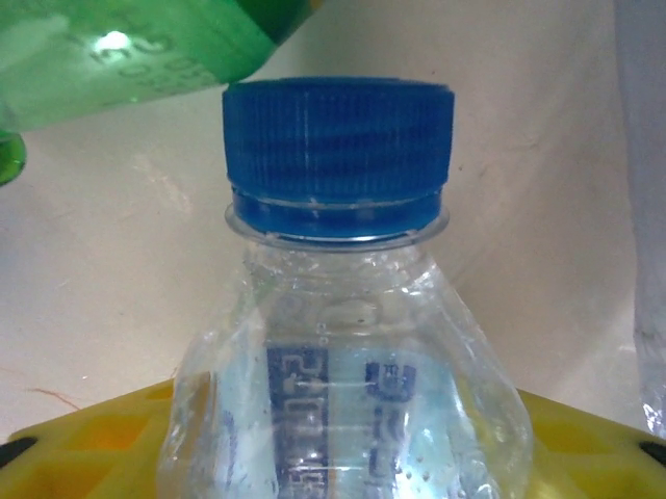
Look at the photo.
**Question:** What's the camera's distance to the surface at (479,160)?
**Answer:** about 9.0 cm

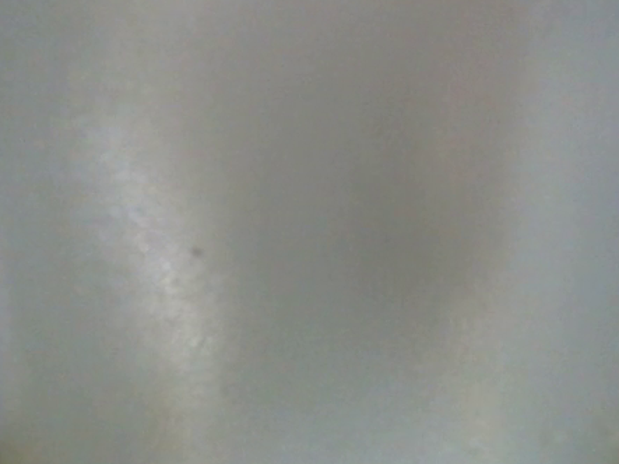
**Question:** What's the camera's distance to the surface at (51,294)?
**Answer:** about 10.8 cm

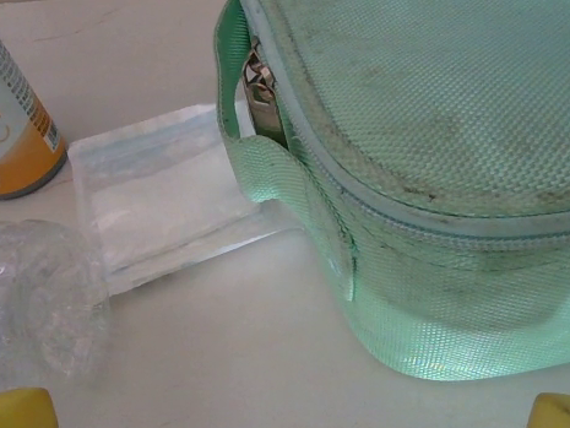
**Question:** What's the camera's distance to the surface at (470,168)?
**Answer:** about 9.6 cm

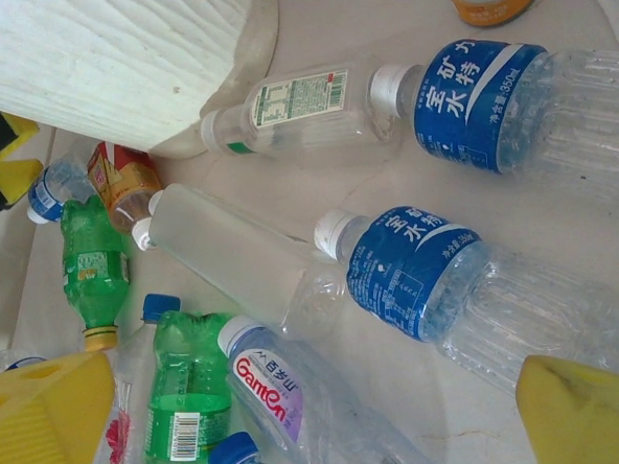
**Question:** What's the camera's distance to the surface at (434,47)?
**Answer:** about 27.8 cm

